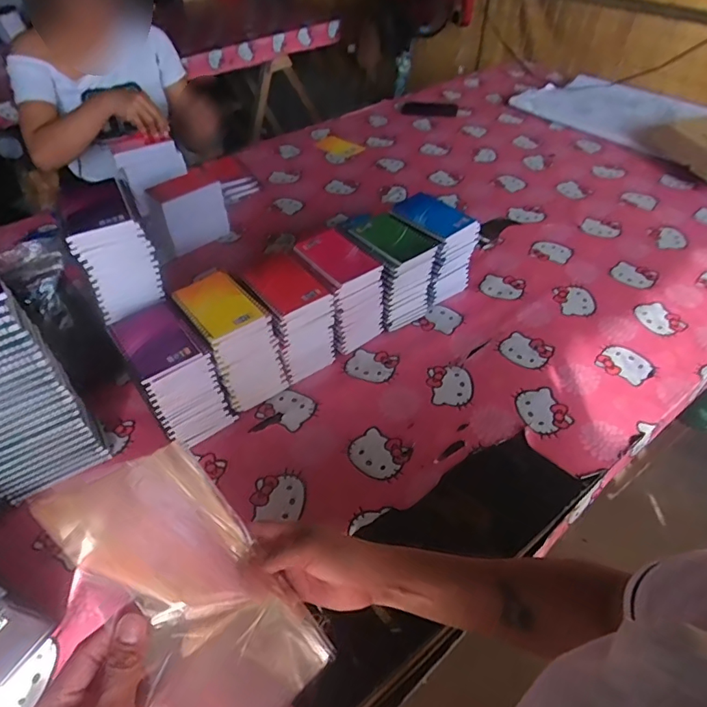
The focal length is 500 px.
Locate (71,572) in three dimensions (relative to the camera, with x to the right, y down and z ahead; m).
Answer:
(-0.342, 0.265, 0.608)

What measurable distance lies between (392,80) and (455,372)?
7.164 feet

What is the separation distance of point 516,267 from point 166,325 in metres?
0.703

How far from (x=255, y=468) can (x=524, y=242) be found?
76.7 cm

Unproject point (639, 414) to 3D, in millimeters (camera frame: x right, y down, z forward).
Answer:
(435, 93, 764)

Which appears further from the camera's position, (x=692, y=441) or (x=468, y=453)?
(x=692, y=441)

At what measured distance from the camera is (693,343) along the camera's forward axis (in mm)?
883

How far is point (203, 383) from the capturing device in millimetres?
678

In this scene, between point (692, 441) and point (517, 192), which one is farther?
point (692, 441)

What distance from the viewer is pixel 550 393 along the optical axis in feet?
2.589

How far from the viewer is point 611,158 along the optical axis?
4.826 feet

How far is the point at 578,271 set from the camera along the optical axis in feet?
3.430

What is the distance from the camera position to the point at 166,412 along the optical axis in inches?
26.34

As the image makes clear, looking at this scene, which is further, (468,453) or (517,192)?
(517,192)

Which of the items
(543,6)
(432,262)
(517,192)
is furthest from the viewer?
(543,6)

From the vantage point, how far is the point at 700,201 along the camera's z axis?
128.7 cm

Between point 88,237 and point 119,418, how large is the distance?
0.929 ft

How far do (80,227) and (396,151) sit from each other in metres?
1.001

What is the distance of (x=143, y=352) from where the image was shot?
2.125ft

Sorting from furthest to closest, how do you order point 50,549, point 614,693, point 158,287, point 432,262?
point 432,262, point 158,287, point 50,549, point 614,693

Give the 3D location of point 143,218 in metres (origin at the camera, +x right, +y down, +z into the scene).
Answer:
(-0.497, -0.319, 1.186)

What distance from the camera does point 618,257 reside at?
107.2 cm

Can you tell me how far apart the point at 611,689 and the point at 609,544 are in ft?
5.574
